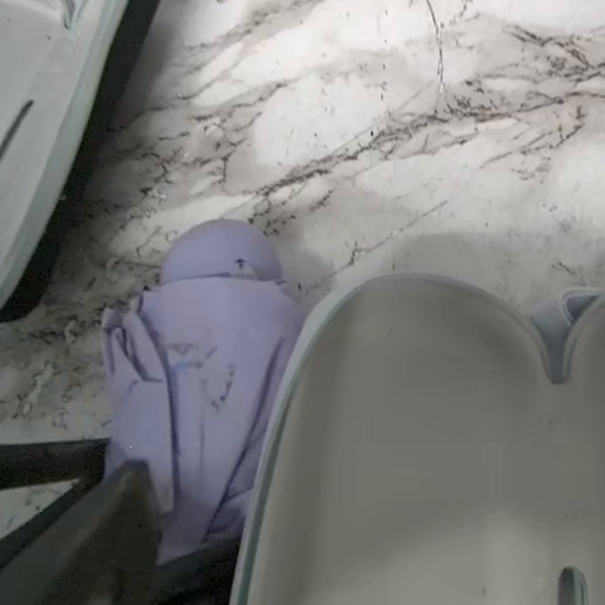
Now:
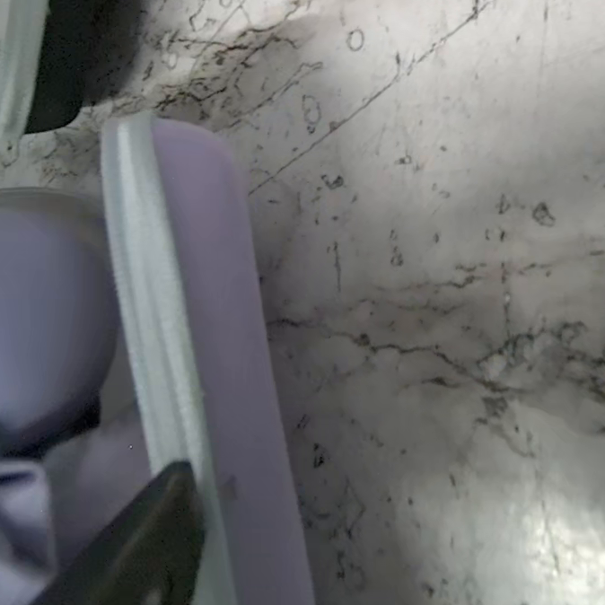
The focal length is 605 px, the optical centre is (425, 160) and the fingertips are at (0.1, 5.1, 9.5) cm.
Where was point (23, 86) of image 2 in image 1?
[6, 288]
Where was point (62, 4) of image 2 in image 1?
[51, 229]
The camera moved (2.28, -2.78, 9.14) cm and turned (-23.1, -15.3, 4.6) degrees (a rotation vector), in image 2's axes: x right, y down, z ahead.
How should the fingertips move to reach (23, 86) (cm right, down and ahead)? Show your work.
In image 1: (6, 288)
Lens distortion: small
With the camera's turn undone = (6, 288) rotated by (23.1, 15.3, -4.6) degrees = (216, 62)
Disparity in x = 216 - 23 = 193 px
Pixels from centre = 216 - 425 = -209 px
Depth = (focal length × move right - pixels from centre × move ahead) / disparity = (605 × 2.28 - (-209) × 9.14) / 193 = (1379.4 - (-1910.26)) / 193 = 3289.66 / 193 = 17.0 cm
Right of the camera ≈ -11.3 cm
Down from the camera ≈ -1.9 cm
Offset = (right, down, depth) - fingertips = (-11.3, -1.9, 17.0) - (0.1, 5.1, 9.5) = (-11.4, -7.0, 7.5) cm
If I closed now, would that point be between the fingertips? no
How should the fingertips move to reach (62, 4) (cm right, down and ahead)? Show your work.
In image 1: (51, 229)
Lens distortion: small
With the camera's turn undone = (51, 229) rotated by (23.1, 15.3, -4.6) degrees = (238, 7)
Disparity in x = 238 - 62 = 176 px
Pixels from centre = 238 - 425 = -187 px
Depth = (focal length × move right - pixels from centre × move ahead) / disparity = (605 × 2.28 - (-187) × 9.14) / 176 = (1379.4 - (-1709.18)) / 176 = 3088.58 / 176 = 17.5 cm
Right of the camera ≈ -10.5 cm
Down from the camera ≈ -4.2 cm
Offset = (right, down, depth) - fingertips = (-10.5, -4.2, 17.5) - (0.1, 5.1, 9.5) = (-10.6, -9.3, 8.0) cm
If I closed now, would that point be between the fingertips? no
